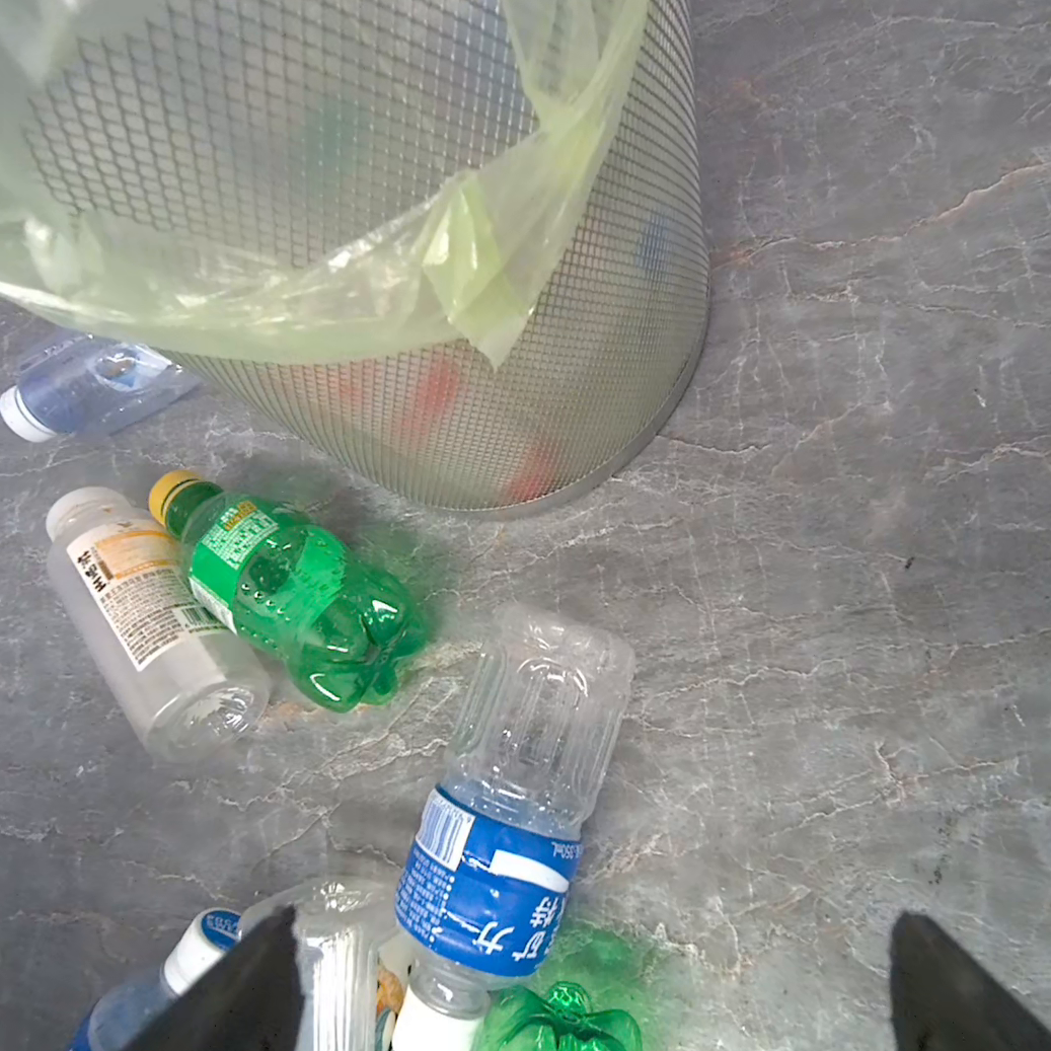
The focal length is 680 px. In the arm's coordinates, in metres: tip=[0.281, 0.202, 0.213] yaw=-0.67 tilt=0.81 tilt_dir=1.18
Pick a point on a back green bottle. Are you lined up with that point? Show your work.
Back green bottle: pixel (281, 581)
Spot straight below the gripper: (720, 846)
Offset right in the picture ≈ -0.178 m
Offset up in the picture ≈ 0.104 m
Picture right, in the arm's axes = (cos(yaw), sin(yaw)) = (cos(-0.67), sin(-0.67)) = (0.784, -0.621)
Picture up, in the arm's axes = (-sin(yaw), cos(yaw)) = (0.621, 0.784)
Move = offset right × picture right + offset up × picture up = -0.178 × (0.784, -0.621) + 0.104 × (0.621, 0.784) = (-0.075, 0.192) m
Target = tip + move = (0.281, 0.202) + (-0.075, 0.192) = (0.206, 0.394) m
Length of the move = √((-0.075)² + 0.192²) = 0.206 m
Lined up (within 0.02 m)? 0.206 ≥ 0.02, so no
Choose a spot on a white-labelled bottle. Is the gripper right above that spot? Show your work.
White-labelled bottle: pixel (186, 674)
Spot straight below the gripper: (720, 846)
Offset right in the picture ≈ -0.228 m
Offset up in the picture ≈ 0.069 m
Picture right, in the arm's axes = (cos(yaw), sin(yaw)) = (cos(-0.67), sin(-0.67)) = (0.784, -0.621)
Picture up, in the arm's axes = (-sin(yaw), cos(yaw)) = (0.621, 0.784)
Move = offset right × picture right + offset up × picture up = -0.228 × (0.784, -0.621) + 0.069 × (0.621, 0.784) = (-0.136, 0.196) m
Target = tip + move = (0.281, 0.202) + (-0.136, 0.196) = (0.145, 0.398) m
Length of the move = √((-0.136)² + 0.196²) = 0.239 m
Lined up (within 0.02 m)? 0.239 ≥ 0.02, so no
